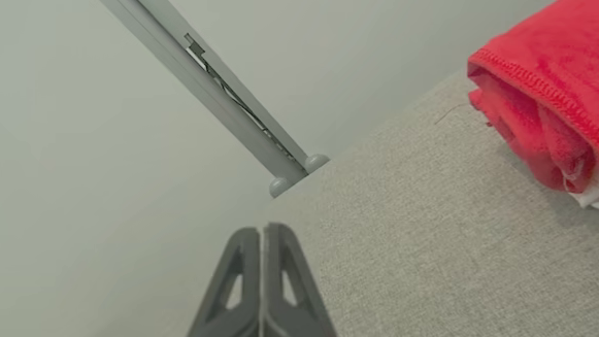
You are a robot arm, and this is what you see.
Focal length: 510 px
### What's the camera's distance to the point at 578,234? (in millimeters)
237

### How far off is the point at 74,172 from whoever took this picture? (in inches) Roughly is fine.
32

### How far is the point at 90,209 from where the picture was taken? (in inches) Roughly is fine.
33

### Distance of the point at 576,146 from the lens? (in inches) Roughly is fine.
8

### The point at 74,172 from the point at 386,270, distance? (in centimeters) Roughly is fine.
67

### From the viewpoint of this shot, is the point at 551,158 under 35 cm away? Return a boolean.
true

